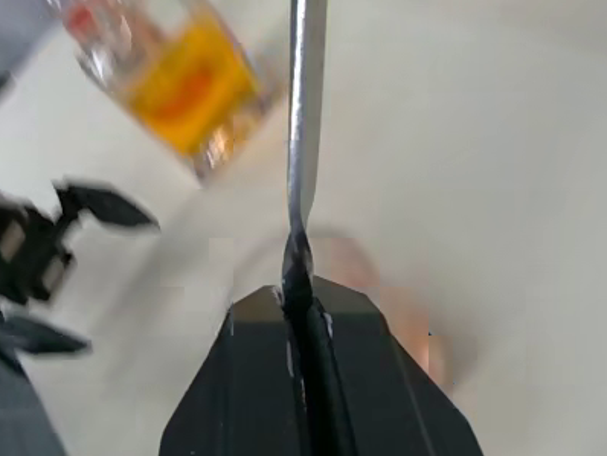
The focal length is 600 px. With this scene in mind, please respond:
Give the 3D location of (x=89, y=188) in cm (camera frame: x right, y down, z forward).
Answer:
(-12.9, -2.4, 35.1)

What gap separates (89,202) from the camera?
342 millimetres

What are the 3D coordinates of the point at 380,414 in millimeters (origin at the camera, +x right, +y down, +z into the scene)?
(8, 20, 64)

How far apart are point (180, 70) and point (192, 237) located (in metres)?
0.11

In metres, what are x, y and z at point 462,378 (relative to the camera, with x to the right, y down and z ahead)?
(0.072, 0.069, 0.278)

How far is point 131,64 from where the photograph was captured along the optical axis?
0.38 metres

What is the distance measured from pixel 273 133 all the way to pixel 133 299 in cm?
15.5

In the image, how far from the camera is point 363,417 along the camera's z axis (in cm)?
6.3

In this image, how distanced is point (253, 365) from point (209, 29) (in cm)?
35.2

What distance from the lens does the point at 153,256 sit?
0.43 m

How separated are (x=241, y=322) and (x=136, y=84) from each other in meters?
0.34

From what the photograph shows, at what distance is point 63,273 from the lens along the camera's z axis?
0.34 metres

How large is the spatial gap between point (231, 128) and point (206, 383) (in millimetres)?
375

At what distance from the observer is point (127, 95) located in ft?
1.24

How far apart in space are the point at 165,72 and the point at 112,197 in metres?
0.09

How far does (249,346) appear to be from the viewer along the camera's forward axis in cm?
6.9

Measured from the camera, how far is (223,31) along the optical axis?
1.292 feet

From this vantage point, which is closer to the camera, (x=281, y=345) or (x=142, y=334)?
(x=281, y=345)

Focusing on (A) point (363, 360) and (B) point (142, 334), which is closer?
(A) point (363, 360)

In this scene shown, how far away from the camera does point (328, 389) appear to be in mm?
68
